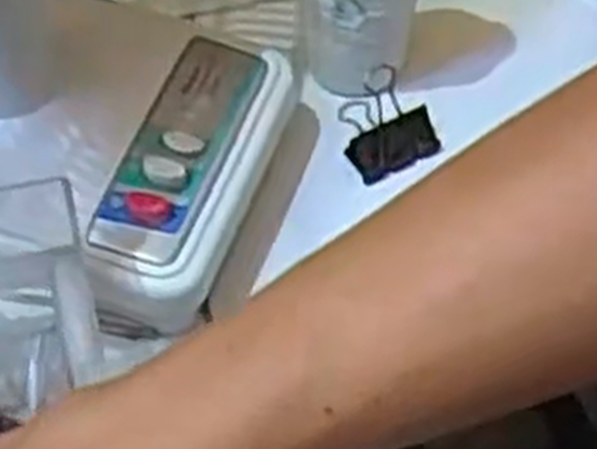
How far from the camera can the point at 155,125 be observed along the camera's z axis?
19.74 inches

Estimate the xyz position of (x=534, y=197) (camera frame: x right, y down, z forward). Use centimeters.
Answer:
(5.8, -0.7, 30.0)

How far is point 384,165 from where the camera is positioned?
1.807 ft

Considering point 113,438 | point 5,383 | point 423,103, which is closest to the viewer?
point 113,438

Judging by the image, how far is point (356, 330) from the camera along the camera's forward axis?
29.6cm

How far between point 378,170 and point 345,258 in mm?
246

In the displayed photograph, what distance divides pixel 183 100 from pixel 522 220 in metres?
0.243

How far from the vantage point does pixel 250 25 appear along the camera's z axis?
61.6 centimetres

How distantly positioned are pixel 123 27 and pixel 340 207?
12.7cm

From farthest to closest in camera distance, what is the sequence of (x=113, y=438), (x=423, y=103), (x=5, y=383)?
(x=423, y=103) → (x=5, y=383) → (x=113, y=438)

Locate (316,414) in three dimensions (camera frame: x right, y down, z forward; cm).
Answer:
(0.4, 4.6, 29.3)

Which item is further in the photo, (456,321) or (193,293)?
(193,293)

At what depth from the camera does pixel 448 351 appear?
0.294 metres

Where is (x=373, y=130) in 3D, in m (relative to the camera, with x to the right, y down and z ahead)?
(0.034, -0.042, 0.551)

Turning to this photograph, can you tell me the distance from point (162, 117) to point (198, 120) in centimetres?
1.5

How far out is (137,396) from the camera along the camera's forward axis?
29.6cm

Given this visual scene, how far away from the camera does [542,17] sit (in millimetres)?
611

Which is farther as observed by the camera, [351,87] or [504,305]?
[351,87]

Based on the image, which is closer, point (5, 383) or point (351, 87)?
point (5, 383)

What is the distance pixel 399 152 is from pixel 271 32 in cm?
10.3

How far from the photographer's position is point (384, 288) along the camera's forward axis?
0.981 feet

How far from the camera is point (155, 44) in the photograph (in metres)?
0.541

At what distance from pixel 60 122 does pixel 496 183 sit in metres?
0.247
